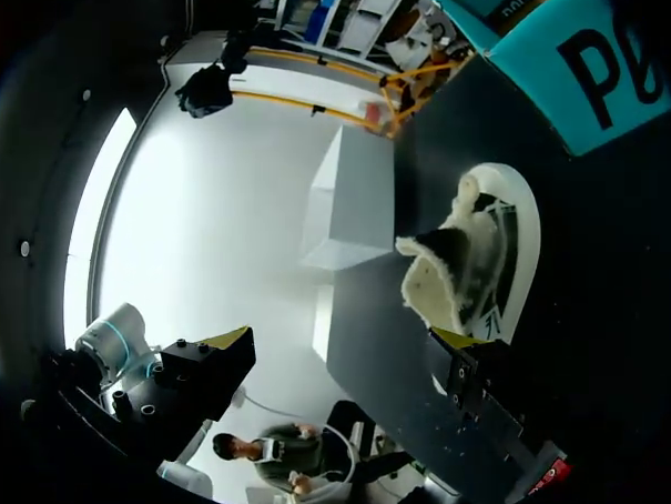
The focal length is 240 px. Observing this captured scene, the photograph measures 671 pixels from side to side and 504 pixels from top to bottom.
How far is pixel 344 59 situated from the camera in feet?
5.493

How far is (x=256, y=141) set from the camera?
1719 mm

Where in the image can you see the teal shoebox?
(585, 52)

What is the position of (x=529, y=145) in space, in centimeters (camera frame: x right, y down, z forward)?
(22.4, -12.2, 18.0)

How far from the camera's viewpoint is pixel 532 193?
0.182 meters

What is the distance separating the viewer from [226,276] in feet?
4.958

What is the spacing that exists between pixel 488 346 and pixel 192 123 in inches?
92.02

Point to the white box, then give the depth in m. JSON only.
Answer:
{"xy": [353, 195], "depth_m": 0.471}

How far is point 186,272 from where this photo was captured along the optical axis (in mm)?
1430

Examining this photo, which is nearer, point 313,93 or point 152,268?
point 152,268

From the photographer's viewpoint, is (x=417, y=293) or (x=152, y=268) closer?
(x=417, y=293)

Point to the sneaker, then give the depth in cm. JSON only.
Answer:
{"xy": [474, 264], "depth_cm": 16.7}

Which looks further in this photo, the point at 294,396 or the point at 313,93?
the point at 313,93

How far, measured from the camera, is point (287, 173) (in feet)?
5.752

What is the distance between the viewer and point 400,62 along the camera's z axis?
170.9 cm

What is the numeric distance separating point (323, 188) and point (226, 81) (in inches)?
41.53

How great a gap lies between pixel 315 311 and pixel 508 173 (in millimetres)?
1591

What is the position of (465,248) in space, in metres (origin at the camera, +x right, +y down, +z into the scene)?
(0.105, -0.003, 0.170)

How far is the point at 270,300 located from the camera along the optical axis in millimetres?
1574

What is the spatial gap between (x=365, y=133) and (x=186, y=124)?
1950mm
